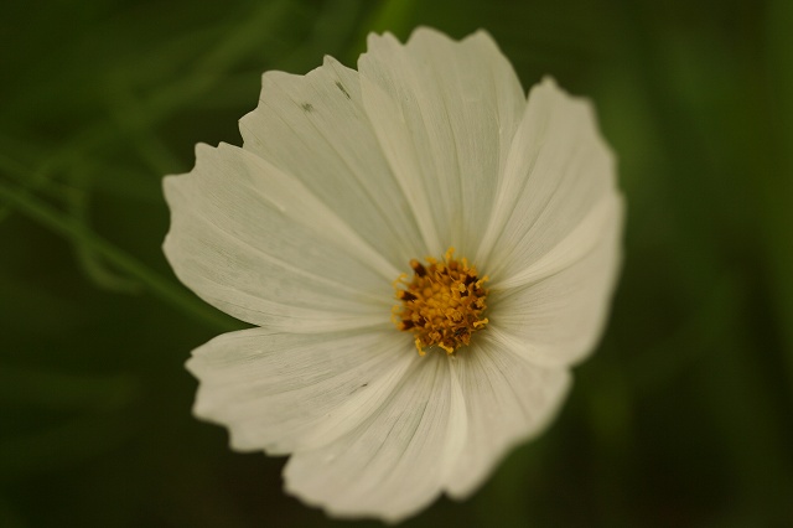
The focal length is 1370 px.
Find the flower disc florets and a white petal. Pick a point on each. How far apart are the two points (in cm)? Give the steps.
Flower disc florets: pixel (441, 303), depth ≈ 20.3 cm
White petal: pixel (271, 247), depth ≈ 20.1 cm
Offset in the image plane ≈ 2.6 cm
Depth offset = 20.3 - 20.1 = 0.2 cm
Straight-line distance = √(offset in the image plane² + depth offset²) = √(2.6² + 0.2²) = 2.6 cm
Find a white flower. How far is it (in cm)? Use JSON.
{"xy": [362, 241], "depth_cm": 20.7}
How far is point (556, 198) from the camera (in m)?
0.180
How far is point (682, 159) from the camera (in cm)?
23.6
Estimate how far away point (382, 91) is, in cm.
18.9
